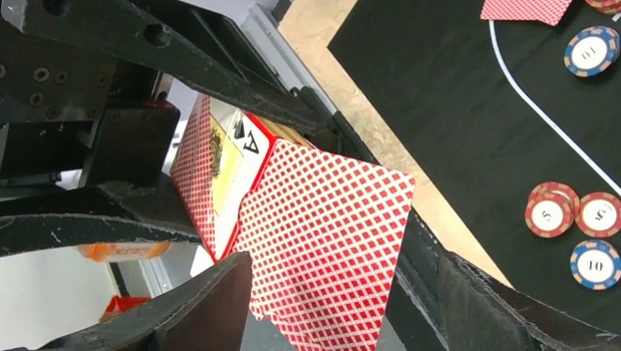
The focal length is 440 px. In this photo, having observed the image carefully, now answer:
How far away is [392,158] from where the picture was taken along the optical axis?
521 millimetres

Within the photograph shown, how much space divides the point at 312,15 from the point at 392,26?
0.146m

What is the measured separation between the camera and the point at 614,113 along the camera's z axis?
0.359 metres

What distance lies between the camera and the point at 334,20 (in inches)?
23.78

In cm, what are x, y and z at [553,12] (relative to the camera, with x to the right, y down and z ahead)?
(22.2, -14.9, 39.1)

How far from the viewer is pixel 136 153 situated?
0.761 ft

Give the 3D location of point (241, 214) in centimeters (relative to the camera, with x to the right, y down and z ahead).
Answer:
(-2.8, 1.6, 18.3)

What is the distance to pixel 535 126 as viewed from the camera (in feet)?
1.331

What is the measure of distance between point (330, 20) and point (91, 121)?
1.500 feet

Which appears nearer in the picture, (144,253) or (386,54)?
(386,54)

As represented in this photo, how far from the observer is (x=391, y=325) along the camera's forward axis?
49.8 centimetres

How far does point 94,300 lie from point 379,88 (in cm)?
253.0

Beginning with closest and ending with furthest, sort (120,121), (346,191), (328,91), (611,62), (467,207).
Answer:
(346,191) < (120,121) < (611,62) < (467,207) < (328,91)

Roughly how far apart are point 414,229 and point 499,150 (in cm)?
12.7

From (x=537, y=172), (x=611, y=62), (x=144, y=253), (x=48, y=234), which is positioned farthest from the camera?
(x=144, y=253)

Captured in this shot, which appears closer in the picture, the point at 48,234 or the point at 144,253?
the point at 48,234

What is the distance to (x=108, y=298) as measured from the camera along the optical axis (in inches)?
102.01

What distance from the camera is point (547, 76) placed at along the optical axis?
0.402 metres

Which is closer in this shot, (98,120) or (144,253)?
(98,120)

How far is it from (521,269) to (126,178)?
0.357 meters

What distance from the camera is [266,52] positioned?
0.702 m

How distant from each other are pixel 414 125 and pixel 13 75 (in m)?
0.407

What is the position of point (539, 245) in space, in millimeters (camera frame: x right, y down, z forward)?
(218, 66, 394)
